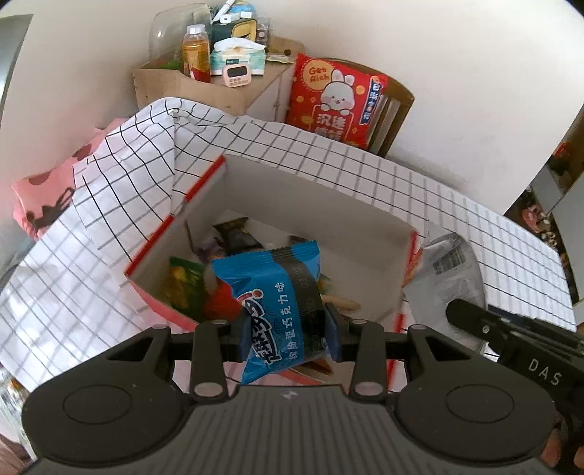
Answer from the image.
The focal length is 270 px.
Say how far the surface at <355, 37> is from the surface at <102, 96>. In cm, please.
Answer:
~88.3cm
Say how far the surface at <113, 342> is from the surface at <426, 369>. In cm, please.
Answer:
~34.8cm
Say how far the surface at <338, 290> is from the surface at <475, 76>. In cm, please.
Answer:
~104.1cm
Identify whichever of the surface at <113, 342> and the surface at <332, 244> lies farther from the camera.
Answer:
That would be the surface at <332, 244>.
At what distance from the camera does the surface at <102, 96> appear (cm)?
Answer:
Maybe 47.1cm.
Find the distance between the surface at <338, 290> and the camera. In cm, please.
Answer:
The depth is 37.1cm.
